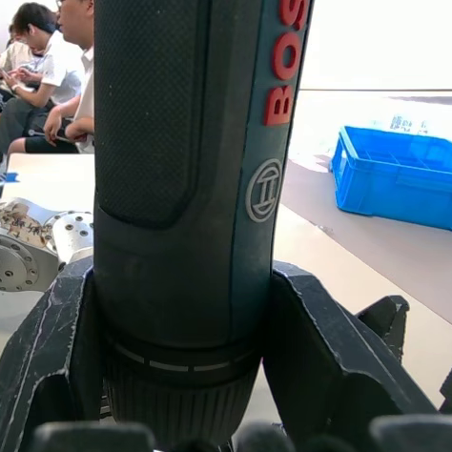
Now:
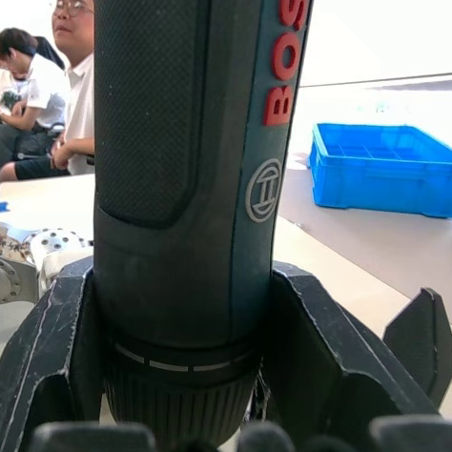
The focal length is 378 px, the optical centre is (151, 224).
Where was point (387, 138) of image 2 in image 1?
[416, 148]
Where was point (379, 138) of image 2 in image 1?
[407, 147]
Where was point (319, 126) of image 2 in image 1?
[347, 129]
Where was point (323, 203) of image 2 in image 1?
[346, 208]
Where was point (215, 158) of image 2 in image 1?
on the gripper
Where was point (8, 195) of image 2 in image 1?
[18, 166]
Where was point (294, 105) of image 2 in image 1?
on the gripper
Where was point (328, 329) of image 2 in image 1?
on the gripper
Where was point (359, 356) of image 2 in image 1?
on the gripper
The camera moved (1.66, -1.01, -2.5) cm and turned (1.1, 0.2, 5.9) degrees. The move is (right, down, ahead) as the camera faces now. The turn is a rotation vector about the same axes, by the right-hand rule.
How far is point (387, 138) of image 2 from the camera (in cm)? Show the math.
Same point in image 1: (416, 148)
Lens distortion: too large to triangulate
Estimated depth ≈ 72.4 cm
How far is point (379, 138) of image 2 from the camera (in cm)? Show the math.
Same point in image 1: (407, 147)
Lens distortion: too large to triangulate
Estimated depth ≈ 72.8 cm
